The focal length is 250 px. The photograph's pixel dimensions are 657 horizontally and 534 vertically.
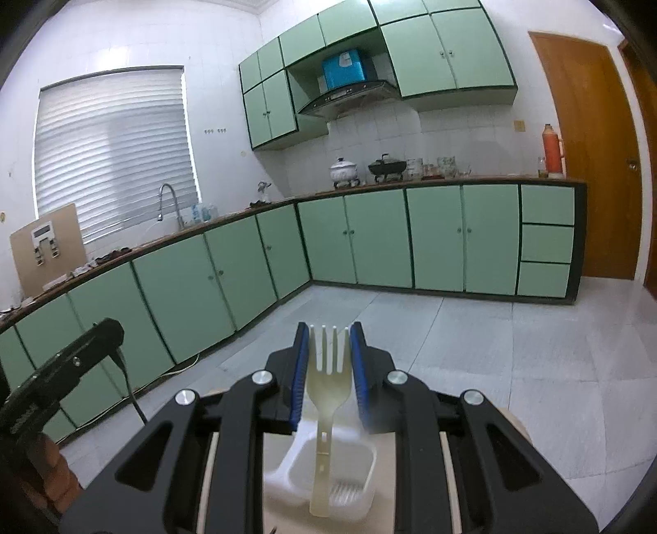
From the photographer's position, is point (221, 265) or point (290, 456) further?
point (221, 265)

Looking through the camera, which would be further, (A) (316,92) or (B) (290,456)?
(A) (316,92)

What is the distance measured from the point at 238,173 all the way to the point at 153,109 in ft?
3.49

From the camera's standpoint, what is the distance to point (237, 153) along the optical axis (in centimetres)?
211.0

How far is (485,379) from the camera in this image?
86.8 centimetres

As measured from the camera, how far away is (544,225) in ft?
3.39

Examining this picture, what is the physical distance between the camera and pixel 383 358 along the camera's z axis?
95 mm

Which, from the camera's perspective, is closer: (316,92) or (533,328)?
(533,328)

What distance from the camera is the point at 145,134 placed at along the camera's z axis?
1.37 m

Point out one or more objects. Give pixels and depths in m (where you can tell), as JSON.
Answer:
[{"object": "orange flask", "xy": [552, 150]}, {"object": "dark wooden counter", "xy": [472, 180], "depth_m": 1.214}, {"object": "sink tap", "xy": [179, 217], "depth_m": 1.620}, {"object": "window blind", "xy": [111, 152]}]

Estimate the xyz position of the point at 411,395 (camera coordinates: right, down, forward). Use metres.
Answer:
(0.027, 0.042, 0.072)

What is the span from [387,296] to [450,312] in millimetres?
508

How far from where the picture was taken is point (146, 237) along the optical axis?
4.958 feet

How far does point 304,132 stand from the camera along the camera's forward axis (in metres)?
2.00

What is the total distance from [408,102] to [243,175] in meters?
1.60

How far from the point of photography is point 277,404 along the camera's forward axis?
0.07 metres

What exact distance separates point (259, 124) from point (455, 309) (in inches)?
89.59

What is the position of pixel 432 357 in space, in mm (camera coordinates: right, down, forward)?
(501, 436, 1105)
